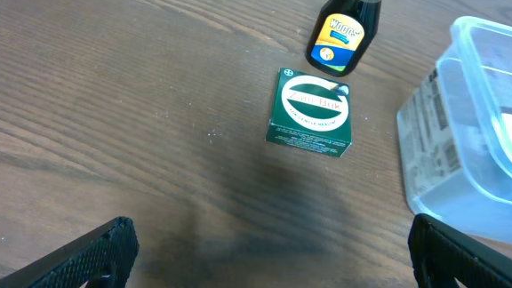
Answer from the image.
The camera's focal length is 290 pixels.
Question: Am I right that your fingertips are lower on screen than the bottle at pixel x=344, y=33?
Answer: Yes.

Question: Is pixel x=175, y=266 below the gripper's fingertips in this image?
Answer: Yes.

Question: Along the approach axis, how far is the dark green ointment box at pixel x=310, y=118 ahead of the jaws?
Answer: Still 0.134 m.

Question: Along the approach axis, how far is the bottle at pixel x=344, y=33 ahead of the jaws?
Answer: Still 0.193 m.

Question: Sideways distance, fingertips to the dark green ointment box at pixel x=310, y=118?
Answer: Something like 0.035 m to the right.

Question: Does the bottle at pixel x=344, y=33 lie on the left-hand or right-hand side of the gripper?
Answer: right

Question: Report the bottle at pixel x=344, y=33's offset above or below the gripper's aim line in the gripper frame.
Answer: It's 0.036 m up.

